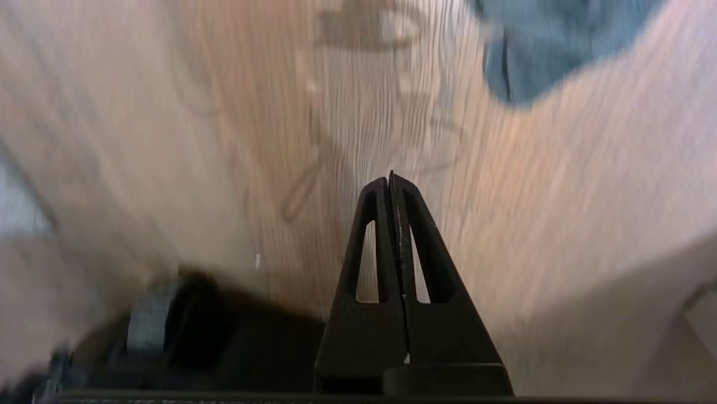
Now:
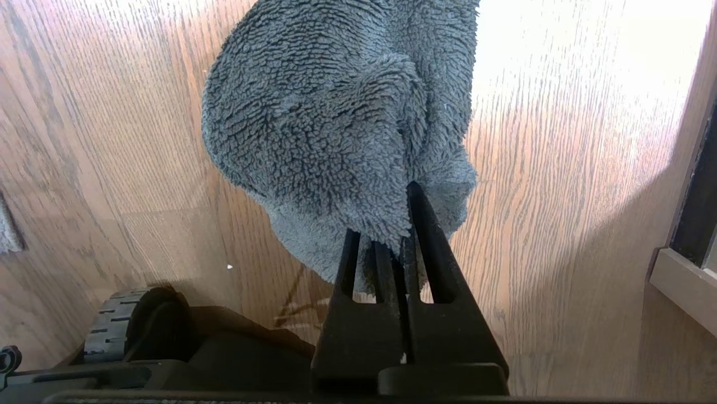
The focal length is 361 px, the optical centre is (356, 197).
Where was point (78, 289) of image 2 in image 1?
[112, 264]
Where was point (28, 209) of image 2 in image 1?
[56, 195]
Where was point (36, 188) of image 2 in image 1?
[62, 180]
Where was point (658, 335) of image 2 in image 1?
[673, 351]
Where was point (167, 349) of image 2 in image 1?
[200, 337]
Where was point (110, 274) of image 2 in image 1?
[142, 254]
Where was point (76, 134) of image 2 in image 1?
[94, 132]
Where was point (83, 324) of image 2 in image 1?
[120, 290]
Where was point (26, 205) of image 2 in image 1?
[53, 192]
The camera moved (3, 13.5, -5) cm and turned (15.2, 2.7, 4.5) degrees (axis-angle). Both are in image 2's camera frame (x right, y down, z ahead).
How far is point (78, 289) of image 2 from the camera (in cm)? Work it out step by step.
Same point in image 1: (112, 264)
Lens distortion: small
Without the rotation = (112, 264) rotated by (-15.2, -2.7, -4.5) degrees = (71, 399)
Parallax in y = 399 - 289 = 110 px
Pixels from centre = 399 - 197 = 202 px
Depth = (focal length × move down - pixels from centre × move ahead) / parallax = (361 × 13.5 - 202 × (-5)) / 110 = (4873.5 - (-1010)) / 110 = 5883.5 / 110 = 53.5 cm
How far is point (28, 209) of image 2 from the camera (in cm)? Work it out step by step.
Same point in image 1: (56, 195)
Lens distortion: small
Without the rotation = (56, 195) rotated by (-15.2, -2.7, -4.5) degrees = (16, 322)
Parallax in y = 322 - 209 = 113 px
Pixels from centre = 322 - 197 = 125 px
Depth = (focal length × move down - pixels from centre × move ahead) / parallax = (361 × 13.5 - 125 × (-5)) / 113 = (4873.5 - (-625)) / 113 = 5498.5 / 113 = 48.7 cm
